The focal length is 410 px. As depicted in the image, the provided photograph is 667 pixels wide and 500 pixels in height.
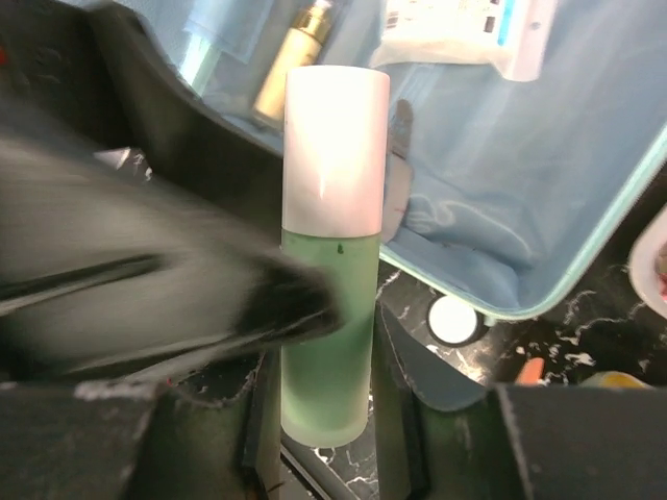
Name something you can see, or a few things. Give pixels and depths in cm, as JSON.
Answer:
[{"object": "gold-topped tube", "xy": [292, 52], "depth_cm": 47.2}, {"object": "green bottle", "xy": [325, 207], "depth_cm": 11.1}, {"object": "white packet", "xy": [459, 30], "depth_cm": 37.0}]

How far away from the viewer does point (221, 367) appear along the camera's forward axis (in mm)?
85

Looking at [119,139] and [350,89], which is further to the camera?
[119,139]

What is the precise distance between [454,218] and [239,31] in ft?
1.000

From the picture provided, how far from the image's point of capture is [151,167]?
0.483 feet

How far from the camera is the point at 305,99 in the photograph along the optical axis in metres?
0.106

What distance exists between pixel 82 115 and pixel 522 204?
1.193 ft

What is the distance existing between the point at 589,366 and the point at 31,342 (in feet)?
1.427

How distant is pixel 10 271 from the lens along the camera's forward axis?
0.264 feet

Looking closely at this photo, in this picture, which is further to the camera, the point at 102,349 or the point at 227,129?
the point at 227,129

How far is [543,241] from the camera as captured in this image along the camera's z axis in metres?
0.378

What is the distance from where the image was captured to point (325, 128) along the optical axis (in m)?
0.106

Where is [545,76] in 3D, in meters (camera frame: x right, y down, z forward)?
(0.194, -0.166, 0.377)

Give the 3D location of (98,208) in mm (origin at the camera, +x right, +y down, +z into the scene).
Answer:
(-44, -8, 75)

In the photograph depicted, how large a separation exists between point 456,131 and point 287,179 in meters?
0.343

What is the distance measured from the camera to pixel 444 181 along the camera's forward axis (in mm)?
413

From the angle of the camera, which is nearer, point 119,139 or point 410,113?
point 119,139

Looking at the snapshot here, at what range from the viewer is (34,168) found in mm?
72
